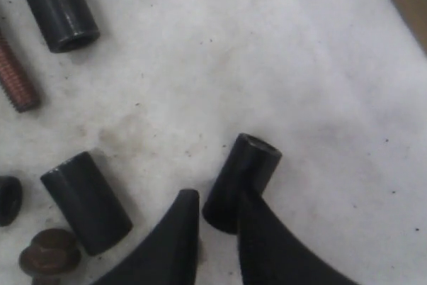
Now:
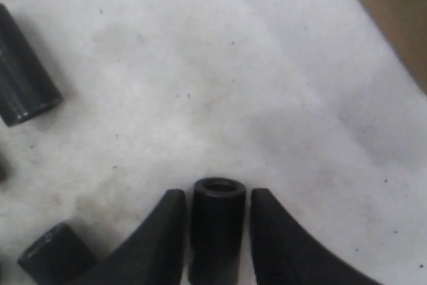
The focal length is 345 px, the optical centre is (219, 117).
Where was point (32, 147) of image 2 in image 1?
[66, 78]
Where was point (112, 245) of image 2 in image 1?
[127, 178]
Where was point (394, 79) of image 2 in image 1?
[400, 44]
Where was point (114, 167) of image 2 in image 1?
[137, 104]
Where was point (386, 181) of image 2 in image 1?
[387, 140]
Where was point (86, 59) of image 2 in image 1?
[122, 2]
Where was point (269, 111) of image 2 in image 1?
[282, 64]
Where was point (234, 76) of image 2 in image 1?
[252, 29]
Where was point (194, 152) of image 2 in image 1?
[210, 96]
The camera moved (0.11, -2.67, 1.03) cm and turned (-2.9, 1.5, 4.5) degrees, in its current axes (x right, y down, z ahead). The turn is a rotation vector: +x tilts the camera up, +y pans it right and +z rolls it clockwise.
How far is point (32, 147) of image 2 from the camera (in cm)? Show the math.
In image 1: (66, 78)
Lens distortion: small
Corrected for the turn = (66, 78) rotated by (2.9, -1.5, -4.5) degrees = (51, 72)
Disparity in y = 72 - 147 = -75 px
Pixels from centre = 72 - 117 = -45 px
Depth = (focal length · move down - pixels from centre · move ahead) / disparity = (345 · (-2.67) - (-45) · 1.03) / (-75) = (-921.15 - (-46.35)) / (-75) = -874.8 / (-75) = 11.7 cm
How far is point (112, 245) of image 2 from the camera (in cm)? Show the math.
In image 1: (127, 178)
Lens distortion: small
Corrected for the turn = (127, 178) rotated by (2.9, -1.5, -4.5) degrees = (122, 168)
Disparity in y = 168 - 245 = -77 px
Pixels from centre = 168 - 117 = 51 px
Depth = (focal length · move down - pixels from centre · move ahead) / disparity = (345 · (-2.67) - 51 · 1.03) / (-77) = (-921.15 - 52.53) / (-77) = -973.68 / (-77) = 12.6 cm
